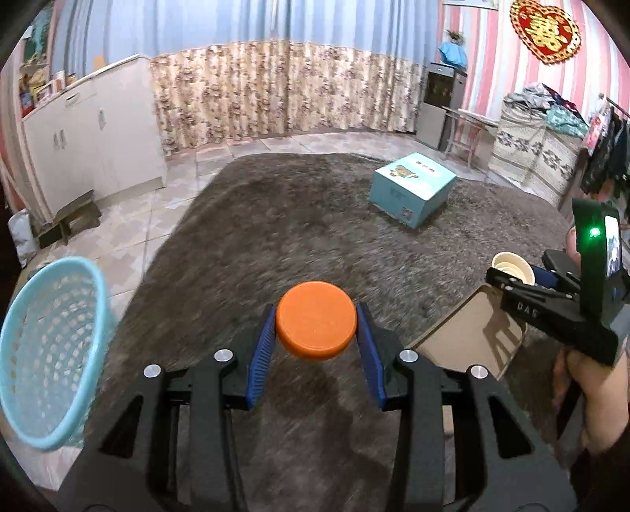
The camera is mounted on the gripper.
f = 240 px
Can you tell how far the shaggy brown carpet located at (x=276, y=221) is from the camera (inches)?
10.2 in
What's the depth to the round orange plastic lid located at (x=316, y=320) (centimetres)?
11.0 cm
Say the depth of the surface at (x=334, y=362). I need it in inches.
6.1 in
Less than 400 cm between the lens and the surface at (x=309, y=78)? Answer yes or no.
yes
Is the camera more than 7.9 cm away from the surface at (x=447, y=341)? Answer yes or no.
yes
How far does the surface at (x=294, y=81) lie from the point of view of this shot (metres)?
1.811 m
